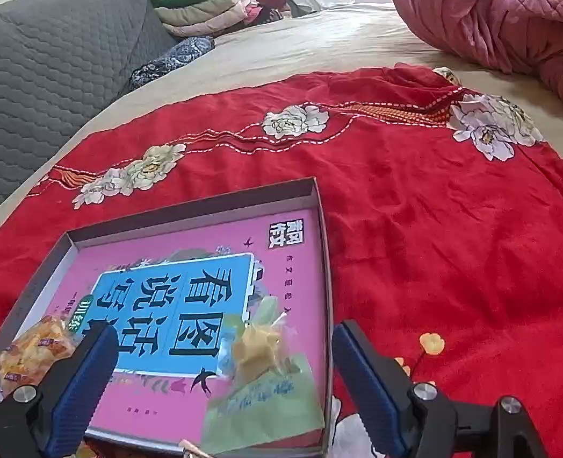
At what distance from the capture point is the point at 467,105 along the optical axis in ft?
1.106

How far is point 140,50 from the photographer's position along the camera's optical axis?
1.255m

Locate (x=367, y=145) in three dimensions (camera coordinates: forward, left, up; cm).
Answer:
(35.1, -9.7, 9.2)

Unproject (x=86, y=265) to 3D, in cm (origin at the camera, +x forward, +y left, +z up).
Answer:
(32.2, 21.7, -4.0)

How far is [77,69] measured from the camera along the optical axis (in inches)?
35.59

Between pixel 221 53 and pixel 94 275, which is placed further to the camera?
pixel 221 53

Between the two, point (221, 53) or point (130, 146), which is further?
point (221, 53)

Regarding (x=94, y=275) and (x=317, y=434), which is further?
(x=94, y=275)

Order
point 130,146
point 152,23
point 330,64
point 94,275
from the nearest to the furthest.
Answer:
point 94,275 < point 130,146 < point 330,64 < point 152,23

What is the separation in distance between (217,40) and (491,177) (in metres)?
1.553

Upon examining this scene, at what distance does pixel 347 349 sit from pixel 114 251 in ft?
1.001

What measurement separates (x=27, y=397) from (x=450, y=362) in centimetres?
20.2

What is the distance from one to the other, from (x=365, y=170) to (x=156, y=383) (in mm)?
267

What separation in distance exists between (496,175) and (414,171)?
0.297 ft

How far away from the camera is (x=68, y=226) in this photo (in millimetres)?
395

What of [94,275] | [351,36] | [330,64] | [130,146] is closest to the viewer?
[94,275]

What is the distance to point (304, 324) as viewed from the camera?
21.0cm

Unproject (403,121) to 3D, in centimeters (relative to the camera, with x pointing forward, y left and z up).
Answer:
(37.4, -15.4, 13.1)

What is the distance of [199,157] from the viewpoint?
0.432 meters

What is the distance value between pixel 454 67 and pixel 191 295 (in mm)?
621

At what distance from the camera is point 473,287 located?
0.198 metres

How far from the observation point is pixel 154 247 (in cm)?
31.5

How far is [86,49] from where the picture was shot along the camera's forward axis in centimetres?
95.4
